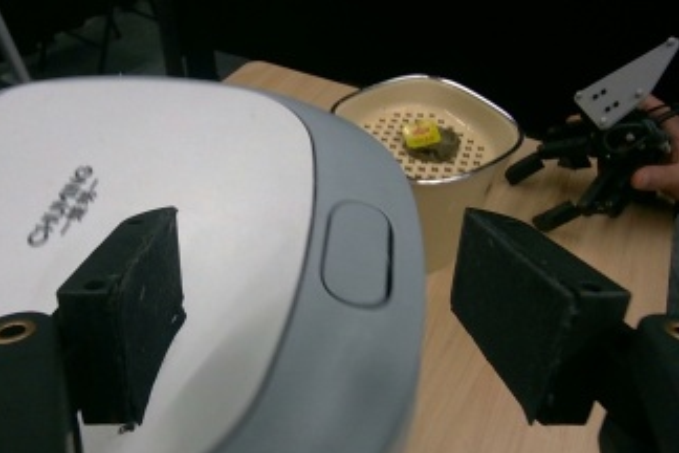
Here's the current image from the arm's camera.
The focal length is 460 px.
I'm curious how wide the oval latch button is. Round it. Tell me briefly.
About 2 centimetres.
What is the distance between the camera and the oval latch button? Round it. Tell me briefly.
Estimated at 14 centimetres.
